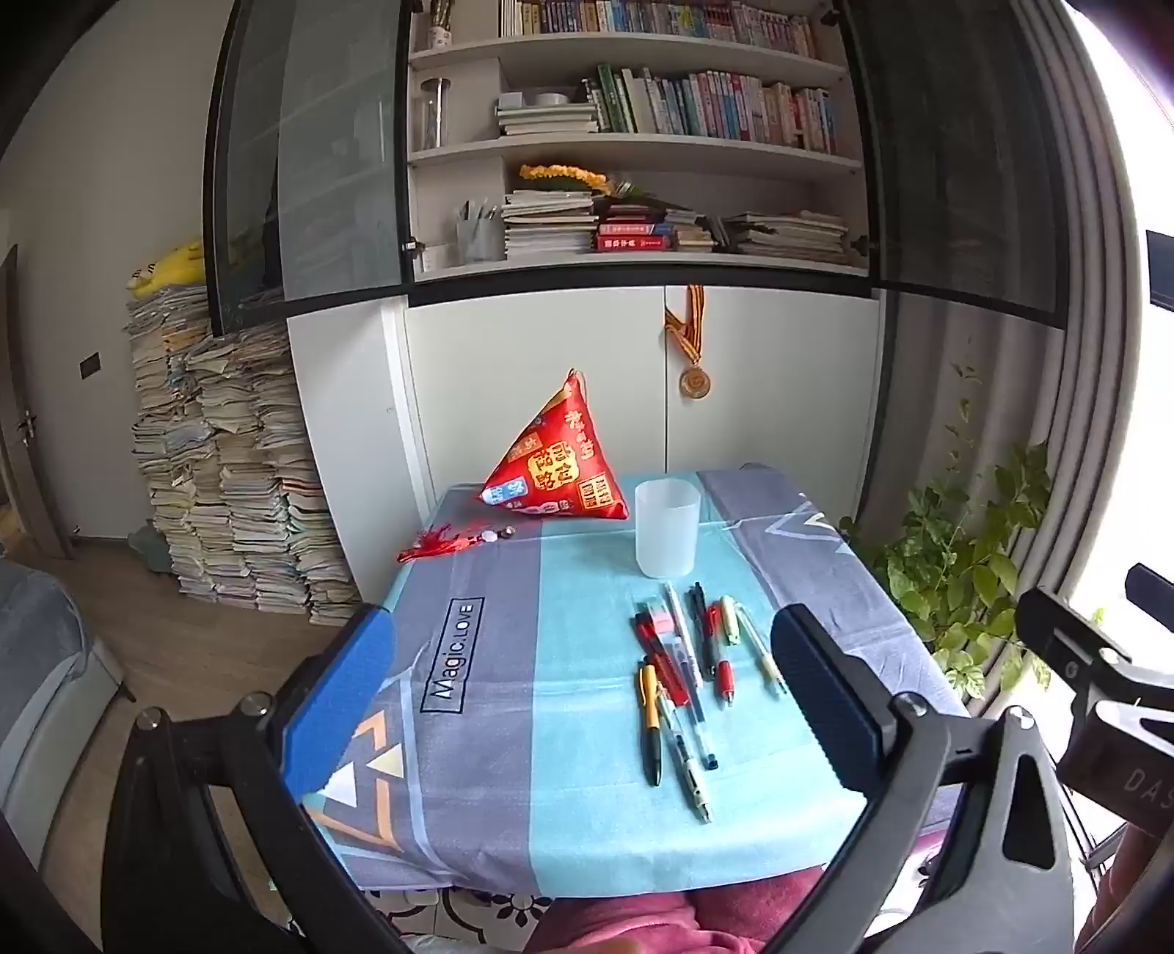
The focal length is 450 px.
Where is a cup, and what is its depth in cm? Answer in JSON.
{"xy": [674, 551], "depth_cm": 49.5}
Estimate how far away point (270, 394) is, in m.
0.875
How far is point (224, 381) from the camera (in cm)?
85.9
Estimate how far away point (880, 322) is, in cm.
84.3
